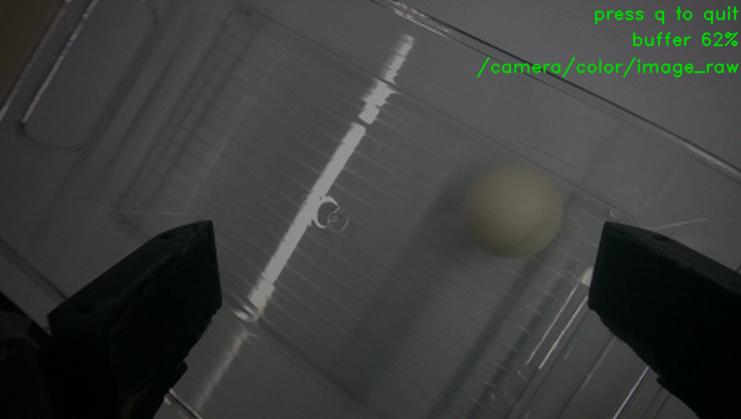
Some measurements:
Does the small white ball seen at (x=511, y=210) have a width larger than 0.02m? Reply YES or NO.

YES

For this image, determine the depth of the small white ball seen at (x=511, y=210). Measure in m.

approximately 0.189m

